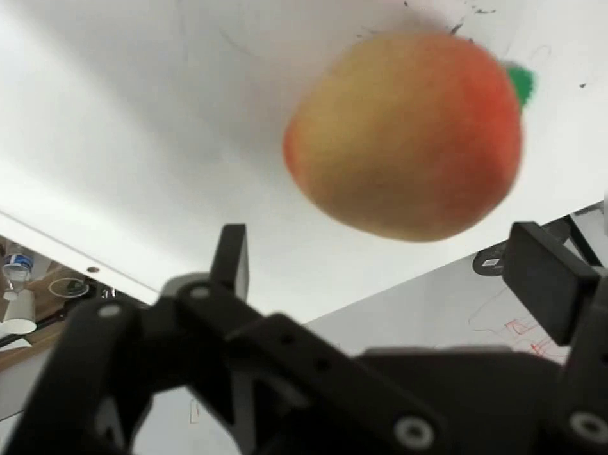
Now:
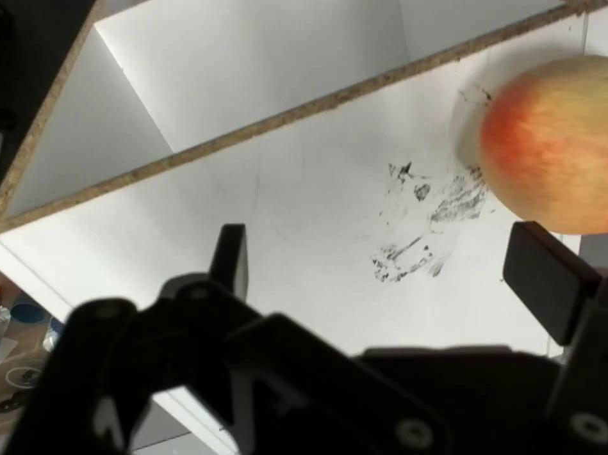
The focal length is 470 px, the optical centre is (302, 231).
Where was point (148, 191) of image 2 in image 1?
out of view
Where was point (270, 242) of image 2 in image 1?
[217, 56]
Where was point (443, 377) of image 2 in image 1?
on the gripper
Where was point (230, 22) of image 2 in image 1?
out of view
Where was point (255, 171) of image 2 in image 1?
out of view
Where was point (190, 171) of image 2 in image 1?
out of view
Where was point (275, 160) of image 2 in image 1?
out of view
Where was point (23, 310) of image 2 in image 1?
hidden
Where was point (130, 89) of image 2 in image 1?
out of view
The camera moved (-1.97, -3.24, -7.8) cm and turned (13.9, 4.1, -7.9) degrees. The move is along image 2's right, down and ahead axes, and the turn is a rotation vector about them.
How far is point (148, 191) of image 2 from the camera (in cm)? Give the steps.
Match in image 1: out of view, so can't triangulate
Estimated depth ~ 22.4 cm
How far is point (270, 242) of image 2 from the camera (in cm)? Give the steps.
Match in image 1: (217, 56)
Lens distortion: small
Without the rotation = (217, 56) rotated by (-13.9, -4.1, 7.9) degrees = (204, 164)
Disparity in y = 164 - 242 = -78 px
Pixels from centre = 164 - 231 = -67 px
Depth = (focal length * move down - pixels from centre * move ahead) / disparity = (470 * (-3.24) - (-67) * (-7.8)) / (-78) = (-1522.8 - 522.6) / (-78) = -2045.4 / (-78) = 26.2 cm
